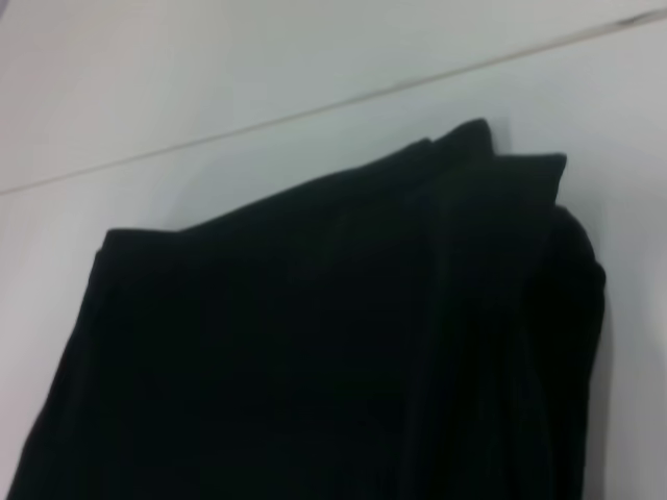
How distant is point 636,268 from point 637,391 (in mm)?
44

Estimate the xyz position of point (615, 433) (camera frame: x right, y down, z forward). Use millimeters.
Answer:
(88, 58, 203)

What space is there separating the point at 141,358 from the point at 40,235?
0.680 feet

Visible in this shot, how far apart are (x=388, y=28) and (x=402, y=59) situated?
3.0 centimetres

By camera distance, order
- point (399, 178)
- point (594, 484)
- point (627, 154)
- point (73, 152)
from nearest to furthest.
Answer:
point (594, 484), point (627, 154), point (399, 178), point (73, 152)

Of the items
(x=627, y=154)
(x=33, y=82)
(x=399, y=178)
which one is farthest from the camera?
(x=33, y=82)

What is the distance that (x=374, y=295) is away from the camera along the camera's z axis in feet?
0.863

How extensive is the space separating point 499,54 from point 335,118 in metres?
0.093

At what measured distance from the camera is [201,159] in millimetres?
399

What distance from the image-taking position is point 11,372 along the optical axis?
1.323 ft

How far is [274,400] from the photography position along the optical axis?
0.888 feet

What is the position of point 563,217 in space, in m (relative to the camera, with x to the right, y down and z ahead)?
(0.085, -0.013, 0.243)

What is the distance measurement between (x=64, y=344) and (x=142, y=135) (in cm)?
15.6

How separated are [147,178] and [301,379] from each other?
218mm

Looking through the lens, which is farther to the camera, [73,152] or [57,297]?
[73,152]

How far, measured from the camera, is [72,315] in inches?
15.57

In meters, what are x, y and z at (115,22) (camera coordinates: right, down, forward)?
(-0.202, -0.206, 0.571)

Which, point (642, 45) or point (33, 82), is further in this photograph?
point (33, 82)

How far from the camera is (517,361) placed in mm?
219

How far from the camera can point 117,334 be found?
319mm

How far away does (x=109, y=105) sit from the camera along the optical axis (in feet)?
1.645

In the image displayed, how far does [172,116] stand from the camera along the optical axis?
0.443m

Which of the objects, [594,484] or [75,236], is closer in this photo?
[594,484]
